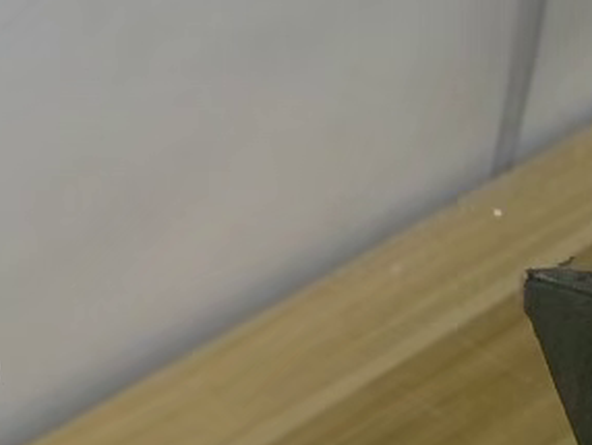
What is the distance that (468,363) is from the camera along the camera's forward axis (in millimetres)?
317

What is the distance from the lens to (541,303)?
108mm

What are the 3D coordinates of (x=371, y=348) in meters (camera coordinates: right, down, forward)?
(0.029, 0.050, 0.322)

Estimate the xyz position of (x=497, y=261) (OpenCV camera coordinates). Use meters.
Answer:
(0.084, 0.017, 0.353)

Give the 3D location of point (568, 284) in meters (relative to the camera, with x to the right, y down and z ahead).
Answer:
(0.032, 0.007, 0.100)

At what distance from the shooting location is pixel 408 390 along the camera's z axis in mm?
307

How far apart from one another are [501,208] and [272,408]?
14.4 cm

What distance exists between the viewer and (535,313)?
111 millimetres

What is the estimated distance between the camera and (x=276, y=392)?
30.8 cm

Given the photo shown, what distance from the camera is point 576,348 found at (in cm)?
9.7

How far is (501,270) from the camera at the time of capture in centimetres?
35.0

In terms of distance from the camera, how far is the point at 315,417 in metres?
0.299

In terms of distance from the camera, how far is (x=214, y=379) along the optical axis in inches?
12.27
